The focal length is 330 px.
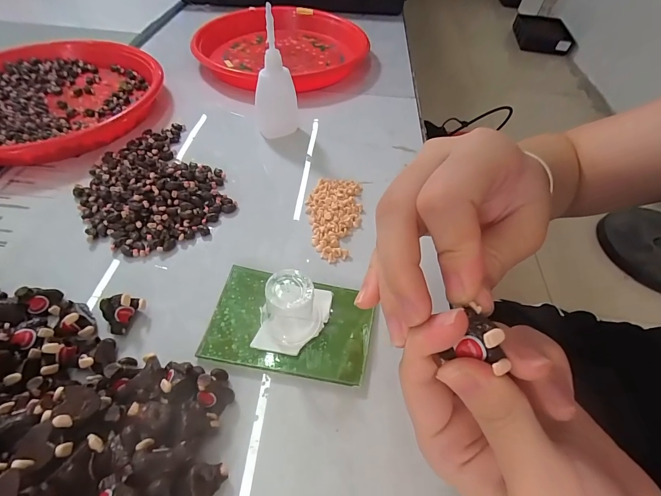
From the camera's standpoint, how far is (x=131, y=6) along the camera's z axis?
95.3 centimetres

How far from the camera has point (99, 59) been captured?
405 millimetres

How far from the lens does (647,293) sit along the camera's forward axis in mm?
1216

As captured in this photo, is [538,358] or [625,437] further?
[625,437]

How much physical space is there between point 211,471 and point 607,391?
38.3 cm

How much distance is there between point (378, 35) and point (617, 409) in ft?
1.934

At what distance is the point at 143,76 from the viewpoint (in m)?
0.398

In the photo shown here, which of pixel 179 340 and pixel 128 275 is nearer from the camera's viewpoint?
pixel 179 340

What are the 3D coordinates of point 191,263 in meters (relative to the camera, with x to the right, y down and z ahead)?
(-0.106, 0.011, 0.245)

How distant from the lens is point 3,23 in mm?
986

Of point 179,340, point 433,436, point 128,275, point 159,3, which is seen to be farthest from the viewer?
point 159,3

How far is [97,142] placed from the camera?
1.026ft

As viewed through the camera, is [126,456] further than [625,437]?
No

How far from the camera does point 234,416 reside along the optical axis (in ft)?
0.602

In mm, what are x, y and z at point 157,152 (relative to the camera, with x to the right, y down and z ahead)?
(-168, -92, 309)

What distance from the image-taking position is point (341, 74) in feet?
1.340

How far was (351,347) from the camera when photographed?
207mm

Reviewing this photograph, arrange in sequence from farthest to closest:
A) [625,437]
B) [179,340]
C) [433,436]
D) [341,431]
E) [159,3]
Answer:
[159,3] → [625,437] → [179,340] → [341,431] → [433,436]

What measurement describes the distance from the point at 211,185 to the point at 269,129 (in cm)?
9.6

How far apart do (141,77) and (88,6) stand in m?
0.934

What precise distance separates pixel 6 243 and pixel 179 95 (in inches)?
9.63

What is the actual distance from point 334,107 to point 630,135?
277 mm

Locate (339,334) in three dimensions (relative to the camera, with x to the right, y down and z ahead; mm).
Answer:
(5, 55, 212)
